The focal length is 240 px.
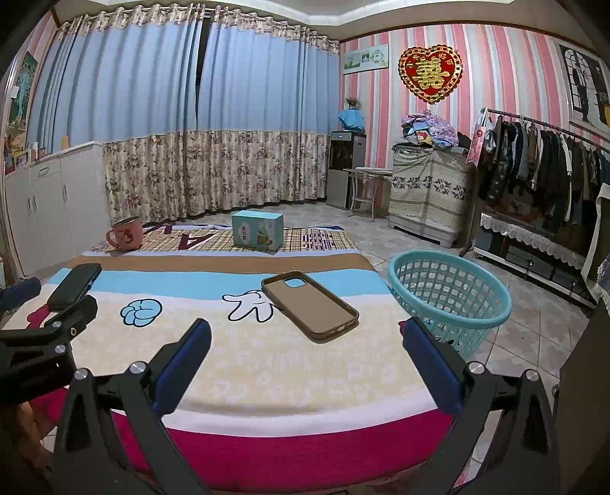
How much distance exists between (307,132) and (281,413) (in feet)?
10.188

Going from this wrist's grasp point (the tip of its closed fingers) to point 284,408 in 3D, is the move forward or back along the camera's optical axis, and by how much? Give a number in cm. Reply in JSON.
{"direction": "forward", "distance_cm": 3.8}

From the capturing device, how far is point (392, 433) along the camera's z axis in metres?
0.139

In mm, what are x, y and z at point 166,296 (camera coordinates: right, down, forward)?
(-211, 70, 306)

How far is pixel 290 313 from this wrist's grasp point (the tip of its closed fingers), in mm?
164

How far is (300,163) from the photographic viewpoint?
2895 mm

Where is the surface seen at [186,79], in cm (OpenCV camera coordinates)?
(-120.9, -172.2, 167.6)

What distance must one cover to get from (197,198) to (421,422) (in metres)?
2.571

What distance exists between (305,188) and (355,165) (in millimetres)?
740

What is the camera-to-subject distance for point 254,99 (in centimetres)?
224.1

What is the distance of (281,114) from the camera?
250.2 centimetres

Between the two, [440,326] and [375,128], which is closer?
[440,326]

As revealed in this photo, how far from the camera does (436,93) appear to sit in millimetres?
1851

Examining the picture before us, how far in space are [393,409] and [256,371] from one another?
5.29 inches

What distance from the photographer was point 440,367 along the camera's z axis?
68mm

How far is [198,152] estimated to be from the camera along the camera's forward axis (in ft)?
6.846

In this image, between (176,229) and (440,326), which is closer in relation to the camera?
(440,326)

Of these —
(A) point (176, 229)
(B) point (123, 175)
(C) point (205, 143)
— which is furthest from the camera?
(C) point (205, 143)

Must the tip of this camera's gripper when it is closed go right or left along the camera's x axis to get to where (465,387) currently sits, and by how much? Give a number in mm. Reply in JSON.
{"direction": "right", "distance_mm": 51}

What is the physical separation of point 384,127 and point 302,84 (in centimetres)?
117.6

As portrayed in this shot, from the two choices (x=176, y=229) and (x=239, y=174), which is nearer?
(x=176, y=229)

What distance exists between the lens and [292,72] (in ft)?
7.650

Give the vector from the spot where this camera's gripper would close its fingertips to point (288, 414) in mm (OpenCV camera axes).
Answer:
(-16, 101, 33)

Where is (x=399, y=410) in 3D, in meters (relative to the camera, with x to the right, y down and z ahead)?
(0.083, 0.142, 0.161)

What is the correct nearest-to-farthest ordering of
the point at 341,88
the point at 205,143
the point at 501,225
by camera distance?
the point at 501,225 → the point at 205,143 → the point at 341,88

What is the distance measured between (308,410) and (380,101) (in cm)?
316.0

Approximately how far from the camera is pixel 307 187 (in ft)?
10.117
